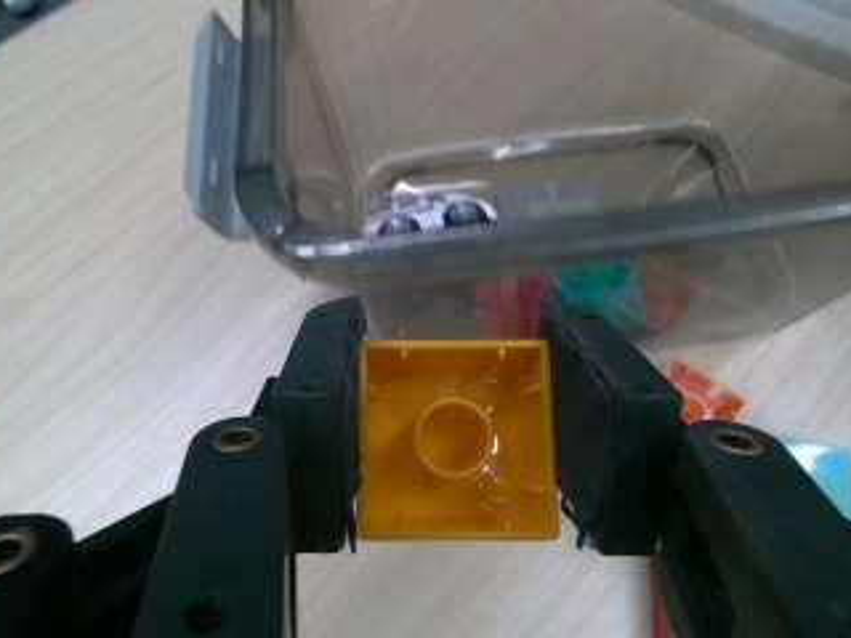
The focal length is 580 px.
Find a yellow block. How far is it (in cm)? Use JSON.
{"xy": [453, 394], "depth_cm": 10.0}
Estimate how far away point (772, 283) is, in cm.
19.1
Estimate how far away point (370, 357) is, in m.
0.10
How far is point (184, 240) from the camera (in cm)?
30.1
